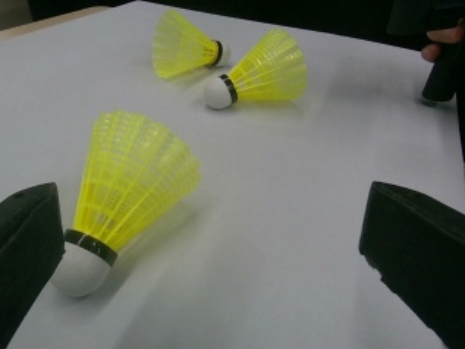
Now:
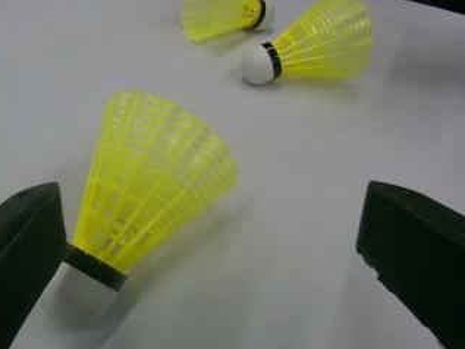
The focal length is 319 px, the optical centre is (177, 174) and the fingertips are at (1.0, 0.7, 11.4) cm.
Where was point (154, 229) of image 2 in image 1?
[136, 214]
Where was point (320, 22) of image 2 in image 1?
[263, 56]
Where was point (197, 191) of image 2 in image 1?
[168, 182]
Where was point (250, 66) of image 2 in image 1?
[211, 94]
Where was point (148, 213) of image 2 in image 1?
[131, 200]
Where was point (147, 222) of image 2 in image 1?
[130, 208]
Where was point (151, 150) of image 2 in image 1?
[130, 152]
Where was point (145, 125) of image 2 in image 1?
[125, 134]
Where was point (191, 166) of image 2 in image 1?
[161, 163]
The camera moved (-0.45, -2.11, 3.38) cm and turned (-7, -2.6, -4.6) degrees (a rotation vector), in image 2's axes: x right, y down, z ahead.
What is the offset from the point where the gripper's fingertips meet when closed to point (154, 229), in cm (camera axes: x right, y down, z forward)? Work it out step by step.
Same point in image 1: (136, 214)
Lens distortion: small
Without the rotation = (136, 214) rotated by (7, 2.6, 4.6) degrees = (149, 172)
Disparity in y = 172 - 229 = -57 px
Pixels from centre = 172 - 174 = -2 px
Depth = (focal length × move down - pixels from centre × move ahead) / disparity = (319 × (-2.11) - (-2) × 3.38) / (-57) = (-673.09 - (-6.76)) / (-57) = -666.33 / (-57) = 11.7 cm
Right of the camera = (x - centre x) × depth / focal length = (154 - 177) × 11.7 / 319 = -0.8 cm
Down from the camera = (y - centre y) × depth / focal length = (229 - 174) × 11.7 / 319 = 2.0 cm
Offset = (right, down, depth) - fingertips = (-0.8, 2.0, 11.7) - (1.0, 0.7, 11.4) = (-1.8, 1.3, 0.3) cm
Would the fingertips close on that exact spot? maybe
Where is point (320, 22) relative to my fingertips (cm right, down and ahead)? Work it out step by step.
Same point in image 1: (263, 56)
Lens distortion: small
Without the rotation = (263, 56) rotated by (7, 2.6, 4.6) degrees = (295, 16)
Disparity in x = 295 - 320 = -25 px
Pixels from centre = 295 - 177 = 118 px
Depth = (focal length × move right - pixels from centre × move ahead) / disparity = (319 × (-0.45) - 118 × 3.38) / (-25) = (-143.55 - 398.84) / (-25) = -542.39 / (-25) = 21.7 cm
Right of the camera = (x - centre x) × depth / focal length = (320 - 177) × 21.7 / 319 = 9.7 cm
Down from the camera = (y - centre y) × depth / focal length = (22 - 174) × 21.7 / 319 = -10.3 cm
Offset = (right, down, depth) - fingertips = (9.7, -10.3, 21.7) - (1.0, 0.7, 11.4) = (8.7, -11.0, 10.3) cm
Would the fingertips close on that exact spot? no
